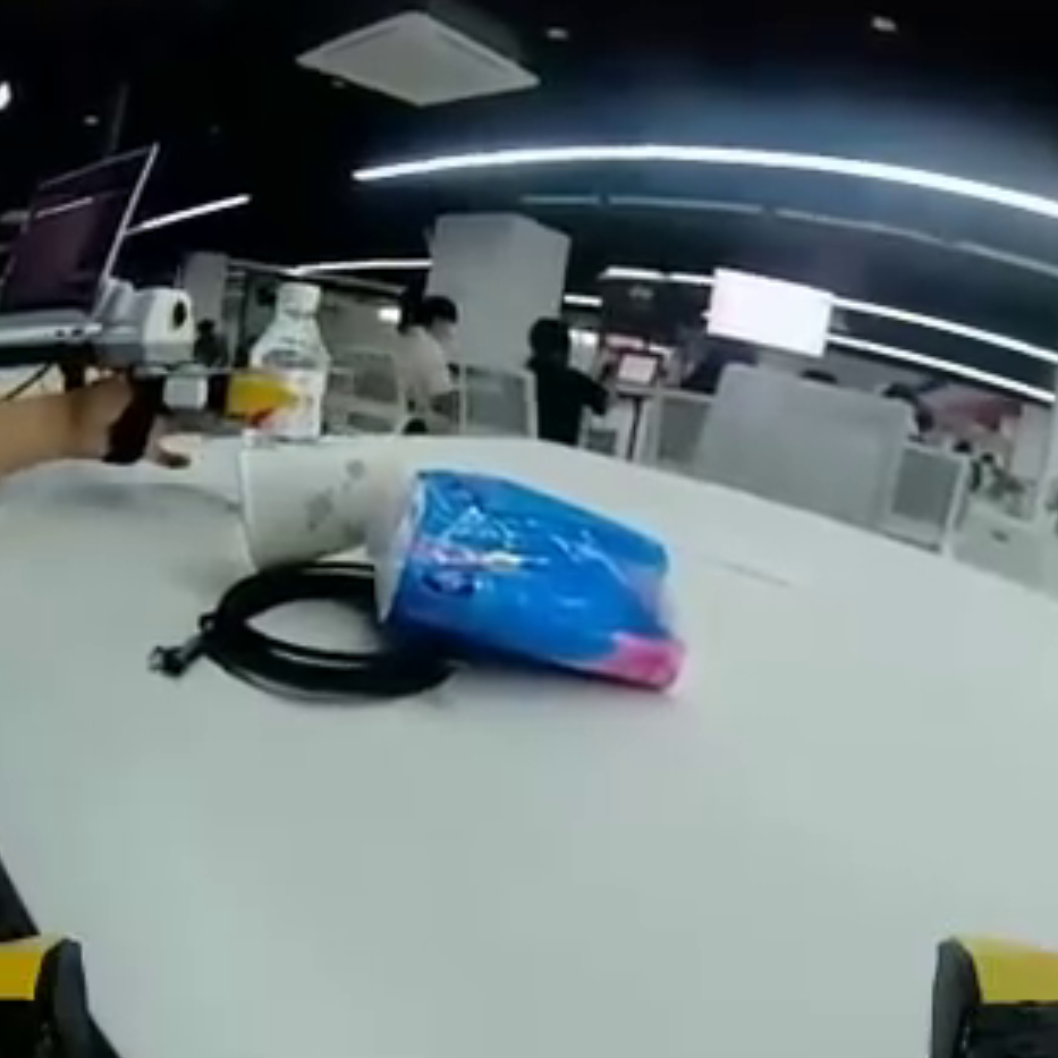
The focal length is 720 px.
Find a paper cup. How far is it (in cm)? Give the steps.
Pixel: (311, 498)
Opposite edges: (322, 442), (329, 554)
Size in the image = sqrt((329 - 322)^2 + (554 - 442)^2) = 112 px
Physical size: about 6.0 cm
Depth = focal length * physical size / size in the image = 720 * 6.0 / 112 = 38.6 cm
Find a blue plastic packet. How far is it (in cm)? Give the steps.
Pixel: (501, 566)
Opposite edges: (392, 535), (664, 611)
Size in the image = sqrt((664 - 392)^2 + (611 - 535)^2) = 282 px
Physical size: about 12.8 cm
Depth = focal length * physical size / size in the image = 720 * 12.8 / 282 = 32.7 cm
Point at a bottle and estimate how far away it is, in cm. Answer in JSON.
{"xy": [287, 355], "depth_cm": 49.2}
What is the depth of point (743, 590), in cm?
53.6
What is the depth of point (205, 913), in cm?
16.2
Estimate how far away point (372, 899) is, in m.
0.179
